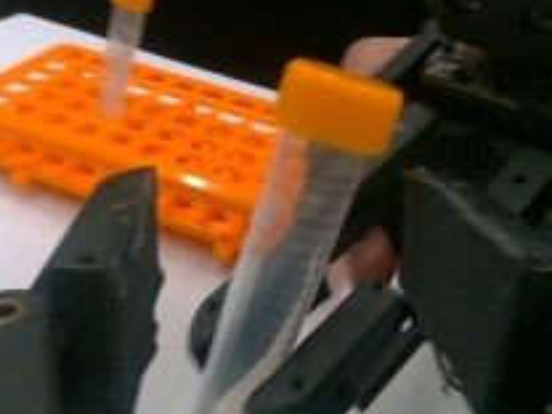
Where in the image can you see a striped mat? not in the image
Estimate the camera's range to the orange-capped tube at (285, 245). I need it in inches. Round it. 4 inches
